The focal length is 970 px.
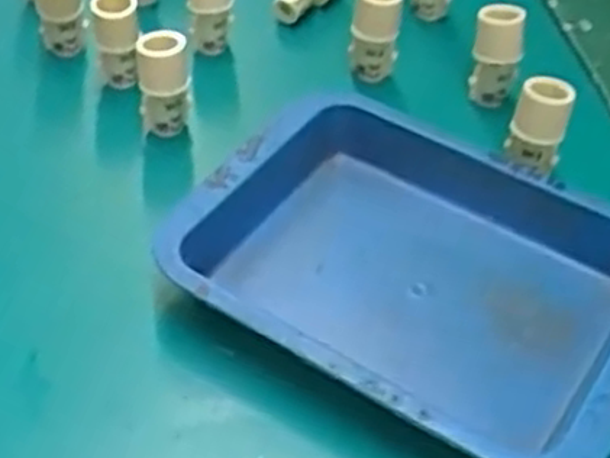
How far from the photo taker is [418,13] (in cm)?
46.9

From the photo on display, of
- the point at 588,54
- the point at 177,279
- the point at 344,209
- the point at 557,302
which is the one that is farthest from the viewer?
the point at 588,54

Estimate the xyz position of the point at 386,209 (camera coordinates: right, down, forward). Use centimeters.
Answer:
(3.2, -0.8, 38.3)

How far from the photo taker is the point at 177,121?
396mm

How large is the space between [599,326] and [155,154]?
0.185m

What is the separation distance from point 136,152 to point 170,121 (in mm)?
19

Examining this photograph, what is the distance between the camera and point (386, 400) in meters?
0.286

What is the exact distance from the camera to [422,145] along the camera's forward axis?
37.1 cm

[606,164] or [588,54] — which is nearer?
[606,164]

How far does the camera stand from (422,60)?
1.464ft

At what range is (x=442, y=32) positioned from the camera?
46.7 centimetres

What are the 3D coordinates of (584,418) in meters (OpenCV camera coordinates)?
(0.081, 0.055, 0.285)

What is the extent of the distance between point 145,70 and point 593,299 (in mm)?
190

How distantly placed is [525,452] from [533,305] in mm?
82

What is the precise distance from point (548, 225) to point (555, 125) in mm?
38

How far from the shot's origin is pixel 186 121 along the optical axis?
0.405 m

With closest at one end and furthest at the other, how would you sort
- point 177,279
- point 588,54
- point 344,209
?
point 177,279
point 344,209
point 588,54

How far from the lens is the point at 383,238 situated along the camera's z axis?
0.378 metres

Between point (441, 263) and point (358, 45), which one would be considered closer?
point (441, 263)

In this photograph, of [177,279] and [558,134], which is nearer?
[177,279]

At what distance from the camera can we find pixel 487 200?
0.370 meters

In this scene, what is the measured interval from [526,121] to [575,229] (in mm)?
46

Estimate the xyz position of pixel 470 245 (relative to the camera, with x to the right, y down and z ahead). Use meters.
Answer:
(0.062, 0.006, 0.369)
